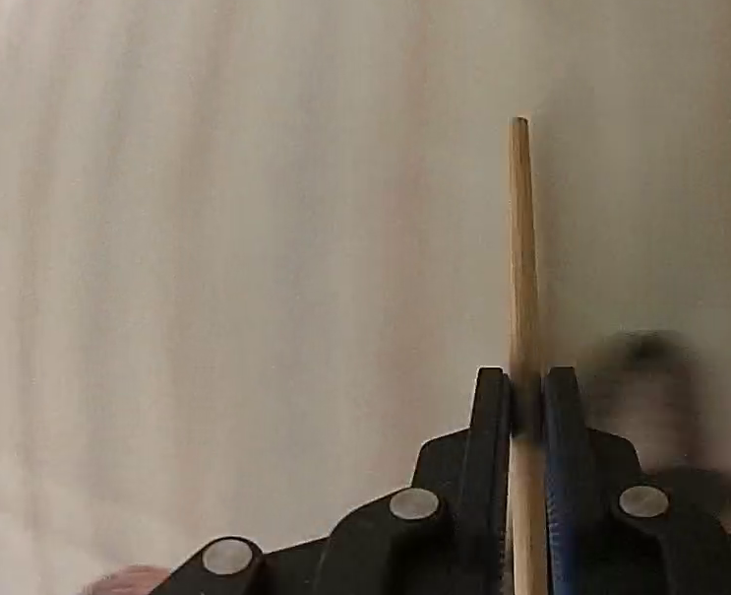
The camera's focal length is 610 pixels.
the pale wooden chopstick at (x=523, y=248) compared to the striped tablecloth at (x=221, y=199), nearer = pale wooden chopstick
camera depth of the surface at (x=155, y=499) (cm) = 18
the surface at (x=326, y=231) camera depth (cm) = 16
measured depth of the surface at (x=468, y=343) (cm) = 14
